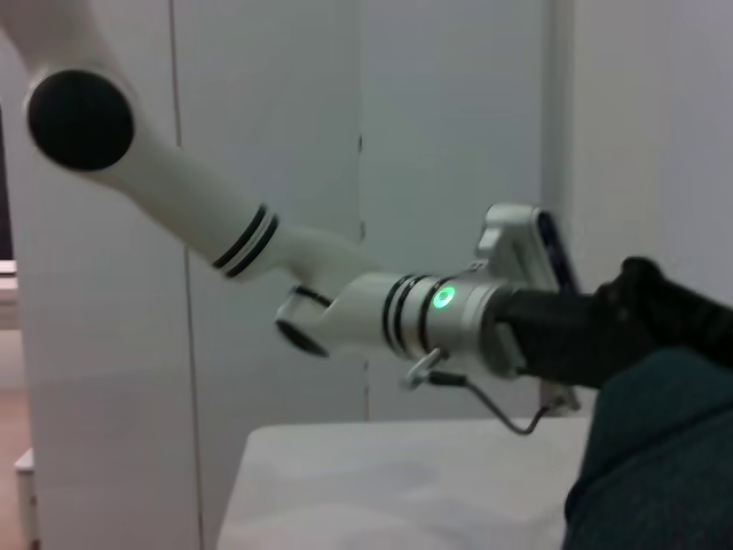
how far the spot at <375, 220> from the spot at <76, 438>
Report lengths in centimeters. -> approx. 76.1 cm
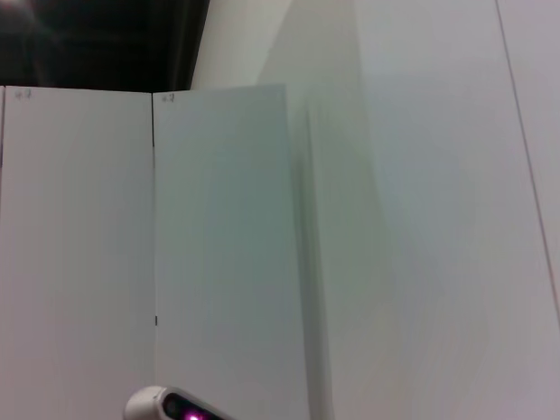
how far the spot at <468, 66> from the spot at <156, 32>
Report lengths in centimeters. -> approx. 378.5 cm
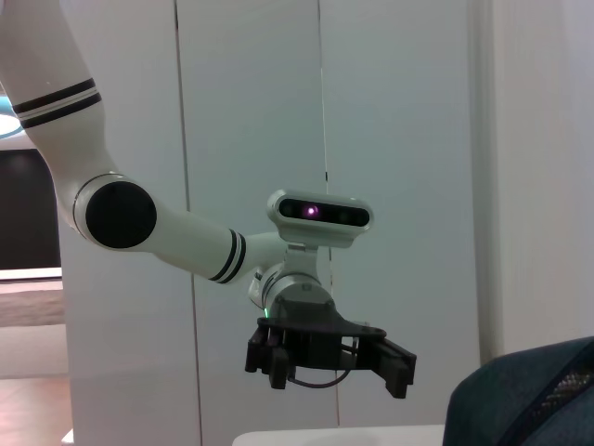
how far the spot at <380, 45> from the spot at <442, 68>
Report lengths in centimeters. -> approx. 16.5 cm
